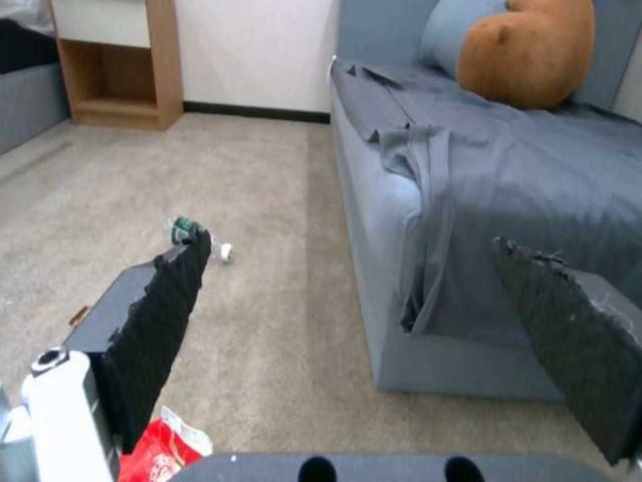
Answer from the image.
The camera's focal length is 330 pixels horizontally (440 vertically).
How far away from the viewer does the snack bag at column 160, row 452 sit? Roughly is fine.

I'd estimate 0.42 m.

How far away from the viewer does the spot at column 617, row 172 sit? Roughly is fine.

I'd estimate 0.45 m.

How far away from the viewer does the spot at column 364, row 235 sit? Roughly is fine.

I'd estimate 0.61 m.

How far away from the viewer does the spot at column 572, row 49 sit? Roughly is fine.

I'd estimate 0.77 m.

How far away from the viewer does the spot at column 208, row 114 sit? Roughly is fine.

I'd estimate 1.82 m.

